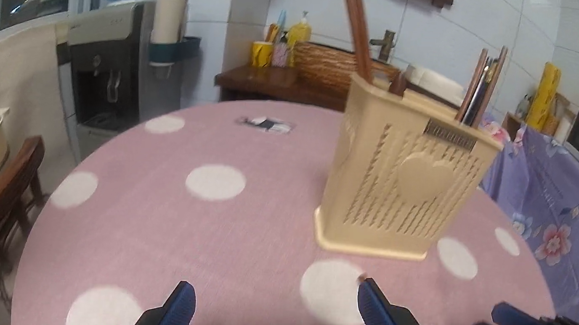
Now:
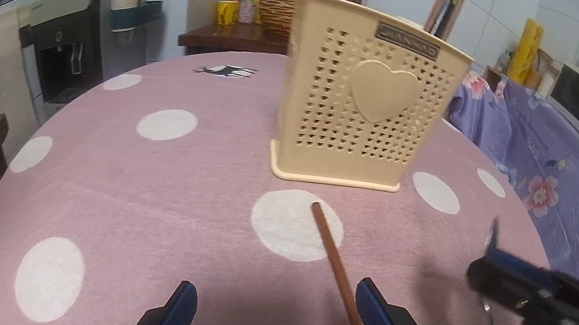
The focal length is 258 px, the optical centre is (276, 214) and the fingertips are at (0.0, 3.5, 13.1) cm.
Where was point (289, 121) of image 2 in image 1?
[339, 201]
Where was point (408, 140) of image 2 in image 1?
[439, 218]
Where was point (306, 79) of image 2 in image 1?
[361, 169]
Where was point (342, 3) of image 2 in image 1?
[400, 104]
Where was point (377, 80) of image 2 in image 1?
[420, 171]
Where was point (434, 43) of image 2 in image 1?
[472, 136]
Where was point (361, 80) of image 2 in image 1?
[407, 171]
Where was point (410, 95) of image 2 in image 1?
[445, 182]
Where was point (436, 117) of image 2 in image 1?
[464, 197]
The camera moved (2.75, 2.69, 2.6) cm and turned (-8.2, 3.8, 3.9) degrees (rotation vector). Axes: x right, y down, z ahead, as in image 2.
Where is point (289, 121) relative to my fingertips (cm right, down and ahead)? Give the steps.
In image 1: (339, 201)
Lens distortion: too large to triangulate
Estimated depth ≈ 18.6 cm
Right of the camera ≈ 1.0 cm
Down from the camera ≈ -7.0 cm
Offset = (right, down, depth) − fingertips = (1.0, -7.0, 18.6) − (0.0, 3.5, 13.1) = (1.0, -10.5, 5.5) cm
Between the fingers? no
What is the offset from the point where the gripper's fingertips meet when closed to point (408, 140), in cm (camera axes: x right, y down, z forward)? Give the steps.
In image 1: (439, 218)
Lens distortion: too large to triangulate
Estimated depth ≈ 19.7 cm
Right of the camera ≈ 11.5 cm
Down from the camera ≈ -6.4 cm
Offset = (right, down, depth) − fingertips = (11.5, -6.4, 19.7) − (0.0, 3.5, 13.1) = (11.5, -9.9, 6.6) cm
Between the fingers? no
